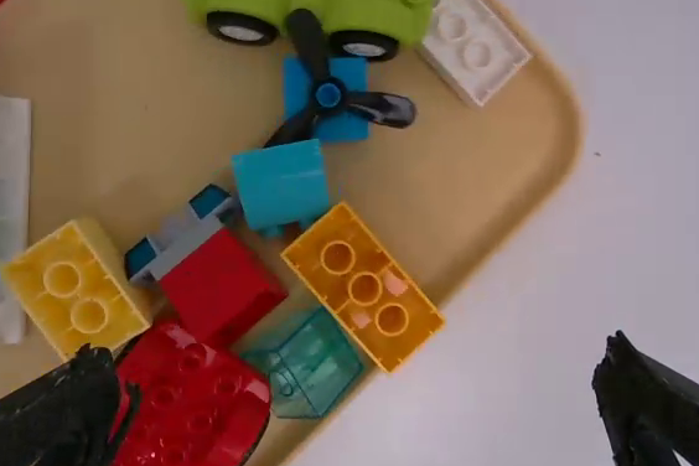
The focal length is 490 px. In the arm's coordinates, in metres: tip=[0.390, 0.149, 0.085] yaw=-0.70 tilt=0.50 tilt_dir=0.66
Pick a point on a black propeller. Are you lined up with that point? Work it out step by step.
Black propeller: at (327, 94)
Where the gripper would land: (323, 297)
Error right in the picture ~ 0.002 m
Error up in the picture ~ 0.076 m
Picture right, in the arm's axes = (cos(yaw), sin(yaw)) = (cos(-0.70), sin(-0.70)) = (0.765, -0.644)
Picture up, in the arm's axes = (-sin(yaw), cos(yaw)) = (0.644, 0.765)
Move = error right * picture right + error up * picture up = 0.002 * (0.765, -0.644) + 0.076 * (0.644, 0.765) = (0.050, 0.057) m
New position = tip + move = (0.390, 0.149) + (0.050, 0.057) = (0.440, 0.206) m
Distance to move = sqrt(0.050**2 + 0.057**2) = 0.076 m
Lined up (within 0.02 m)? 0.076 >= 0.02, so no
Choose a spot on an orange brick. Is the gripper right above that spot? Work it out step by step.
Orange brick: at (364, 285)
Where the gripper would land: (323, 297)
Error right in the picture ~ 0.016 m
Error up in the picture ~ 0.004 m
Picture right, in the arm's axes = (cos(yaw), sin(yaw)) = (cos(-0.70), sin(-0.70)) = (0.765, -0.644)
Picture up, in the arm's axes = (-sin(yaw), cos(yaw)) = (0.644, 0.765)
Move = error right * picture right + error up * picture up = 0.016 * (0.765, -0.644) + 0.004 * (0.644, 0.765) = (0.015, -0.007) m
New position = tip + move = (0.390, 0.149) + (0.015, -0.007) = (0.405, 0.142) m
Distance to move = sqrt(0.015**2 + (-0.007)**2) = 0.017 m
Lined up (within 0.02 m)? 0.017 < 0.02, so yes
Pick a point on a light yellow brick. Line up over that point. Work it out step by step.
Light yellow brick: at (74, 291)
Where the gripper would land: (323, 297)
Error right in the picture ~ -0.091 m
Error up in the picture ~ 0.003 m
Picture right, in the arm's axes = (cos(yaw), sin(yaw)) = (cos(-0.70), sin(-0.70)) = (0.765, -0.644)
Picture up, in the arm's axes = (-sin(yaw), cos(yaw)) = (0.644, 0.765)
Move = error right * picture right + error up * picture up = -0.091 * (0.765, -0.644) + 0.003 * (0.644, 0.765) = (-0.068, 0.061) m
New position = tip + move = (0.390, 0.149) + (-0.068, 0.061) = (0.322, 0.210) m
Distance to move = sqrt((-0.068)**2 + 0.061**2) = 0.091 m
Lined up already (within 0.02 m)? 0.091 >= 0.02, so no
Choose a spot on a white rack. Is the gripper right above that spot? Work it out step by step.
White rack: at (11, 215)
Where the gripper would land: (323, 297)
Error right in the picture ~ -0.121 m
Error up in the picture ~ 0.032 m
Picture right, in the arm's axes = (cos(yaw), sin(yaw)) = (cos(-0.70), sin(-0.70)) = (0.765, -0.644)
Picture up, in the arm's axes = (-sin(yaw), cos(yaw)) = (0.644, 0.765)
Move = error right * picture right + error up * picture up = -0.121 * (0.765, -0.644) + 0.032 * (0.644, 0.765) = (-0.072, 0.102) m
New position = tip + move = (0.390, 0.149) + (-0.072, 0.102) = (0.318, 0.251) m
Distance to move = sqrt((-0.072)**2 + 0.102**2) = 0.125 m
Lined up (within 0.02 m)? 0.125 >= 0.02, so no
